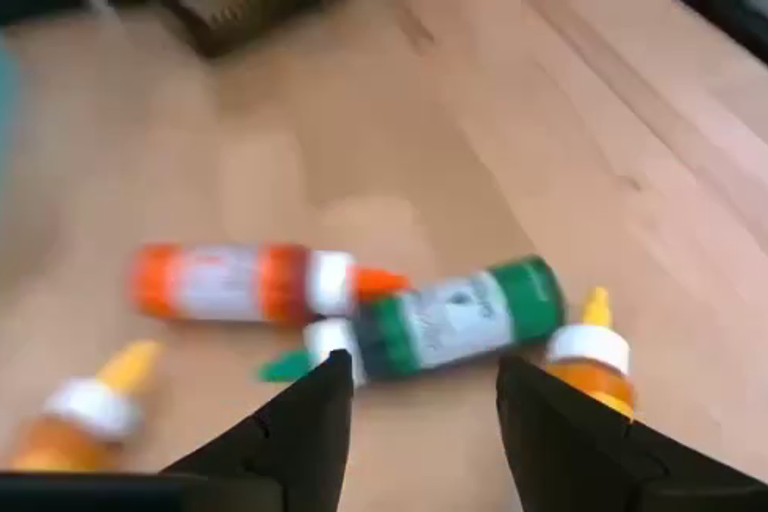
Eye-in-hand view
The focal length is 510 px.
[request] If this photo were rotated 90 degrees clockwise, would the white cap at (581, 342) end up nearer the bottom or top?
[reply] bottom
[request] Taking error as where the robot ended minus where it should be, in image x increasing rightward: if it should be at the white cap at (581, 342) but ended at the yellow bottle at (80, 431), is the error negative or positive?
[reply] negative
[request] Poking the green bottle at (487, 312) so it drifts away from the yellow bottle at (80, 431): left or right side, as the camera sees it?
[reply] left
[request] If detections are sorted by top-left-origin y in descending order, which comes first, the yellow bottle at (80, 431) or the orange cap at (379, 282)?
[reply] the yellow bottle
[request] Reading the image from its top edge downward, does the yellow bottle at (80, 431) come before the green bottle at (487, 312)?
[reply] no
